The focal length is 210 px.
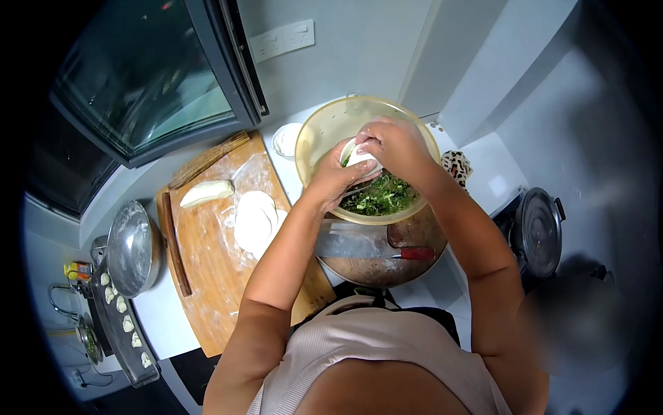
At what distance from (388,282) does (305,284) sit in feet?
0.73

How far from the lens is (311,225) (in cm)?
33.0

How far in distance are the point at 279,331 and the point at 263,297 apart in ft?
0.20

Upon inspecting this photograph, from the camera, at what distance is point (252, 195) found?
1.991ft

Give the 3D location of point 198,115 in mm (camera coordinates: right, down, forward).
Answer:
(-605, -405, 619)

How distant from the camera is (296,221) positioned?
0.32 m

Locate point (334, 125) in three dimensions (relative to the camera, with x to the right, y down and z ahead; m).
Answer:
(-0.050, -0.306, 0.669)

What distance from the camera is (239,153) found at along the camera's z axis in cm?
64.6

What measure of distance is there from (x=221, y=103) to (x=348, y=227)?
67.3cm

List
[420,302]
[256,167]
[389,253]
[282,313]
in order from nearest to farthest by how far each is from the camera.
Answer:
[282,313], [389,253], [256,167], [420,302]

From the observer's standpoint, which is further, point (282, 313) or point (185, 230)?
point (185, 230)

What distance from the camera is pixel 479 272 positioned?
275 mm

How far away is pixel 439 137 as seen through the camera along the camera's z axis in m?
0.76

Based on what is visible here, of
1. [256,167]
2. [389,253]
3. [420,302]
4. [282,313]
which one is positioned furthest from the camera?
[420,302]

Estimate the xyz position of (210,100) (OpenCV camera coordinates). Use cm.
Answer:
(-54.0, -45.2, 60.4)

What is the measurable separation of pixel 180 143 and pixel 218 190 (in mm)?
255

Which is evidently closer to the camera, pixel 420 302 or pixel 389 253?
pixel 389 253

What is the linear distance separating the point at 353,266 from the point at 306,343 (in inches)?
11.70

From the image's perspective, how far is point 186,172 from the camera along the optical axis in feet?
1.84

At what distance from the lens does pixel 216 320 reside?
498 mm

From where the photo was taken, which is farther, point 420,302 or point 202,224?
point 420,302

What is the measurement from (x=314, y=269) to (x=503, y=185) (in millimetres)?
2272

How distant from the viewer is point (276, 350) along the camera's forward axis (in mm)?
230
